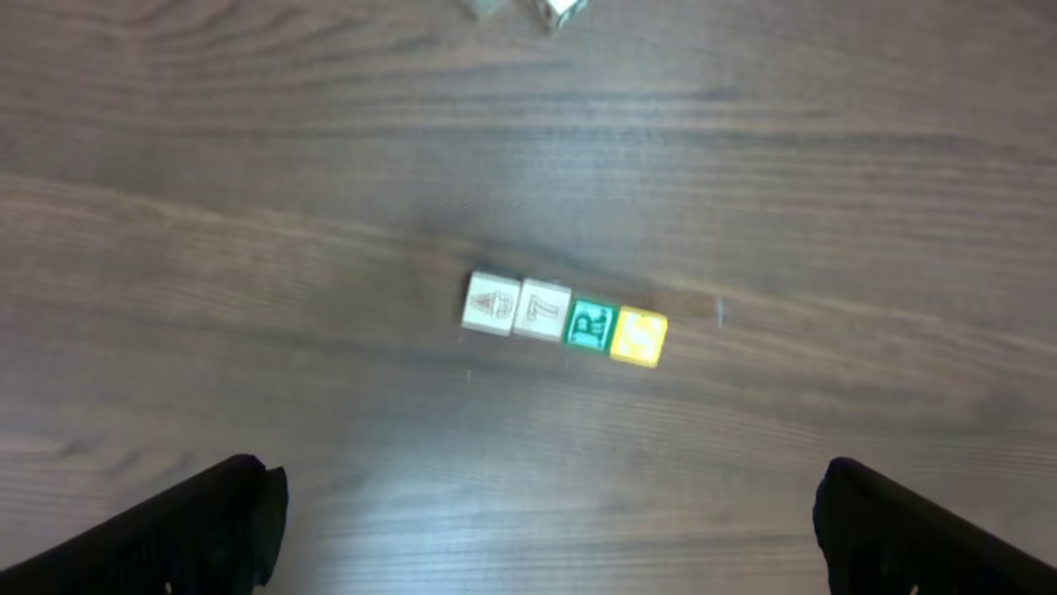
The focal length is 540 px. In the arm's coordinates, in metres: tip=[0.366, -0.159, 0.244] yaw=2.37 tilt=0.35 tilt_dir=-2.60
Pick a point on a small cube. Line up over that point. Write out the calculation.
Small cube: at (492, 291)
Spot straight below the gripper: (492, 311)
Offset right in the image ≈ 0.000 m
Offset up in the image ≈ 0.011 m
Image right, in the arm's axes = (cos(yaw), sin(yaw)) = (cos(2.37), sin(2.37)) = (-0.717, 0.697)
Image up, in the arm's axes = (-sin(yaw), cos(yaw)) = (-0.697, -0.717)
Move = offset right × image right + offset up × image up = 0.000 × (-0.717, 0.697) + 0.011 × (-0.697, -0.717) = (-0.008, -0.008) m
Goal = tip + move = (0.366, -0.159) + (-0.008, -0.008) = (0.358, -0.167) m
Distance to move = √((-0.008)² + (-0.008)²) = 0.011 m
Lined up before moving (within 0.02 m)? 0.011 < 0.02, so yes
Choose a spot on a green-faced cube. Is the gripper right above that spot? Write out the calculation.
Green-faced cube: at (592, 316)
Spot straight below the gripper: (492, 311)
Offset right in the image ≈ 0.059 m
Offset up in the image ≈ -0.003 m
Image right, in the arm's axes = (cos(yaw), sin(yaw)) = (cos(2.37), sin(2.37)) = (-0.717, 0.697)
Image up, in the arm's axes = (-sin(yaw), cos(yaw)) = (-0.697, -0.717)
Move = offset right × image right + offset up × image up = 0.059 × (-0.717, 0.697) + (-0.003) × (-0.697, -0.717) = (-0.040, 0.043) m
Goal = tip + move = (0.366, -0.159) + (-0.040, 0.043) = (0.326, -0.116) m
Distance to move = √((-0.040)² + 0.043²) = 0.059 m
Lined up (within 0.02 m)? 0.059 ≥ 0.02, so no
